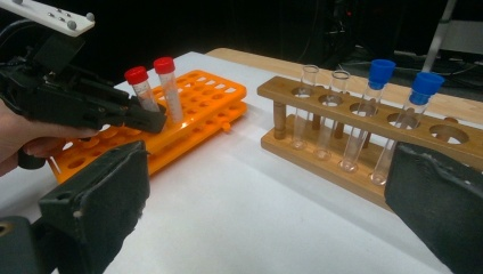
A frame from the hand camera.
The depth of the light wooden test tube rack located at [436, 130] is 19 cm.
The physical length of the blue cap located at [383, 65] comes to roughly 2 cm.
The range from the camera to the orange rack located at [212, 95] is 34 cm.
In camera coordinates, the red cap located at [163, 63] has a depth of 25 cm.
